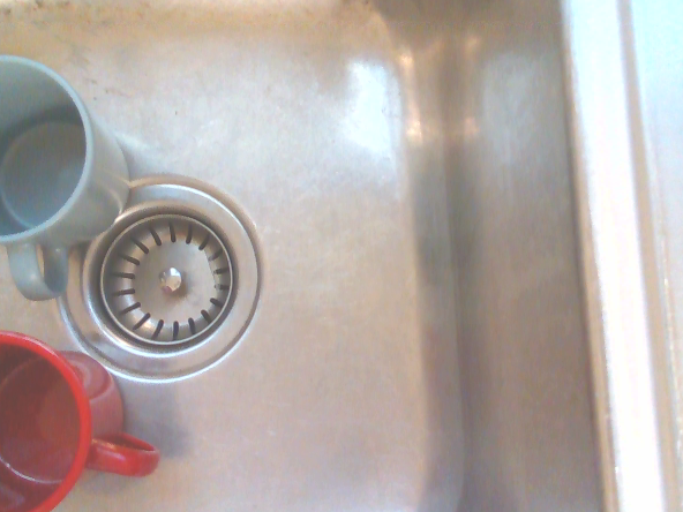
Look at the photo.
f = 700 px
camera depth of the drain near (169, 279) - 387 mm
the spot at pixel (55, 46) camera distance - 397 mm
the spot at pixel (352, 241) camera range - 394 mm
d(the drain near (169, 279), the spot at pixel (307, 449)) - 120 mm
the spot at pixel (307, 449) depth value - 385 mm
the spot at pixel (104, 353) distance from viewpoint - 384 mm
